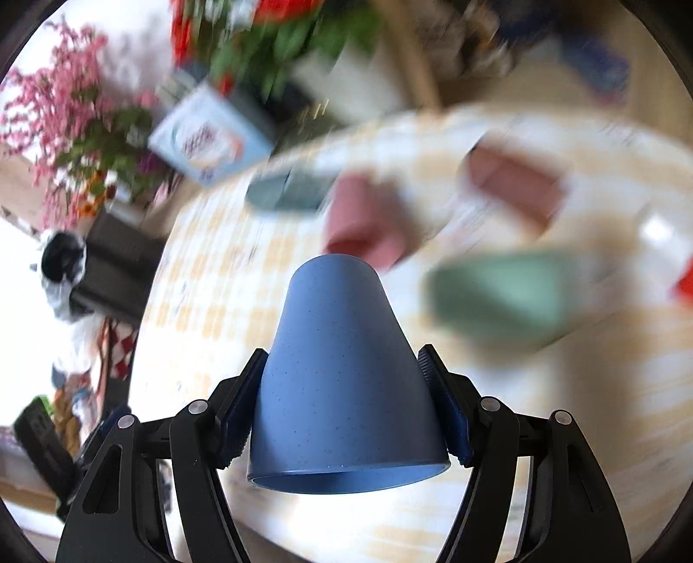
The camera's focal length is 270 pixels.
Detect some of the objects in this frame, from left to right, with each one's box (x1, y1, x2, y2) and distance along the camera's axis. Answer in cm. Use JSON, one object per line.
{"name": "light blue box", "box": [148, 83, 277, 187], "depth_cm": 46.1}
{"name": "red flower plant", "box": [217, 75, 235, 97], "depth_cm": 27.2}
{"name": "dark teal object", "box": [246, 169, 335, 212], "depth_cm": 30.0}
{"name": "dark teal object", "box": [248, 254, 450, 494], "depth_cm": 6.8}
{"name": "white flower pot", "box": [291, 39, 414, 124], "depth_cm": 27.8}
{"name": "pink cup", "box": [324, 174, 411, 270], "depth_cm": 20.7}
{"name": "dark teal object", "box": [427, 251, 576, 341], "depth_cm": 13.4}

